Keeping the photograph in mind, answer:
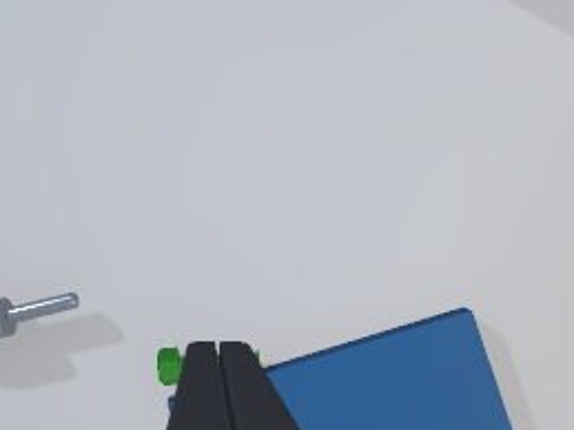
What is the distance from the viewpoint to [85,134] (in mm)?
123

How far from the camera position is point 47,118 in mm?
122

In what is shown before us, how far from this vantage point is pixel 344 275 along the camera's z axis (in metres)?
0.13

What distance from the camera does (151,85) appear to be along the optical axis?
12.5 centimetres

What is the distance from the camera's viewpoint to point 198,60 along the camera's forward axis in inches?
4.97

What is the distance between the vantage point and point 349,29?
0.13 metres

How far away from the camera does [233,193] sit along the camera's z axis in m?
0.13

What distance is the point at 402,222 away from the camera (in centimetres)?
13.1
